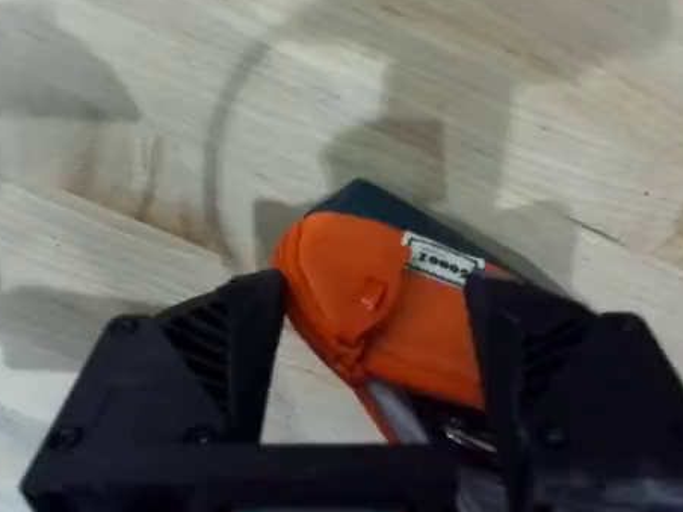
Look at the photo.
Please compare the surface at (674, 388) and the surface at (679, 20) and say which is nearer to the camera. Answer in a sentence. Answer: Between the surface at (674, 388) and the surface at (679, 20), the one closer to the camera is the surface at (674, 388).
please estimate depth for the surface at (636, 166)
I need it in centimeters. Answer in a sentence. Answer: From the lens, the surface at (636, 166) is about 25.7 centimetres away.
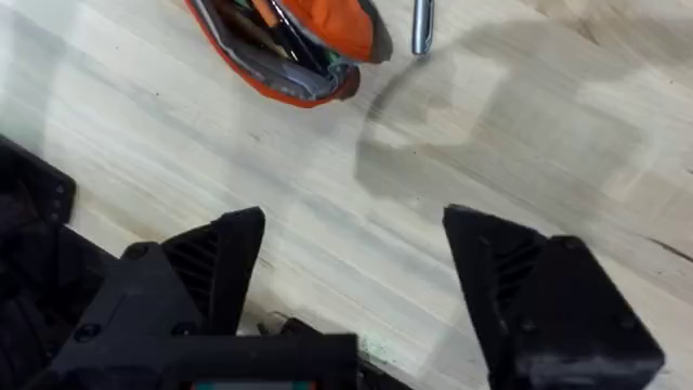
Please compare the surface at (224, 115) and the surface at (444, 68) and say which is nearer to the camera. Answer in a sentence. Answer: Between the surface at (224, 115) and the surface at (444, 68), the one closer to the camera is the surface at (444, 68).
please estimate depth for the surface at (377, 83)
I need it in centimeters. Answer in a sentence. Answer: From the lens, the surface at (377, 83) is about 34.6 centimetres away.
